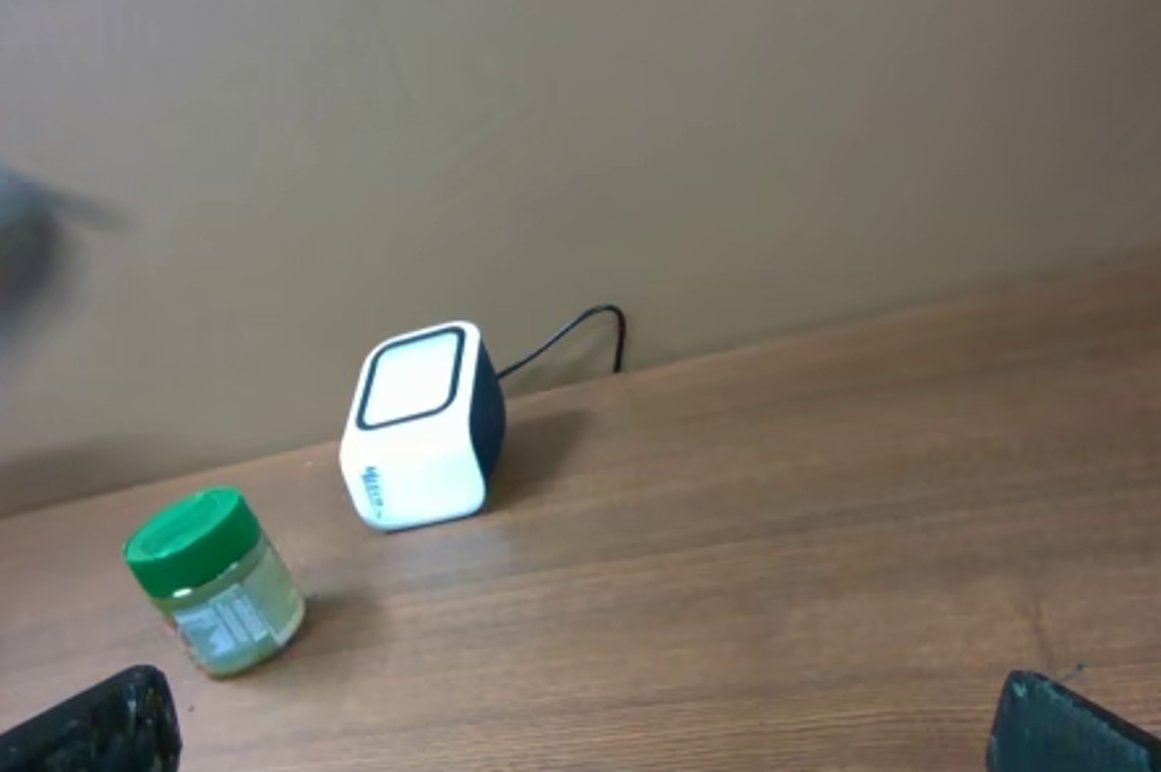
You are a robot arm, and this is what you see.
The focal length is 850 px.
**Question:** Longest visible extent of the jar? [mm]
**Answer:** 98 millimetres

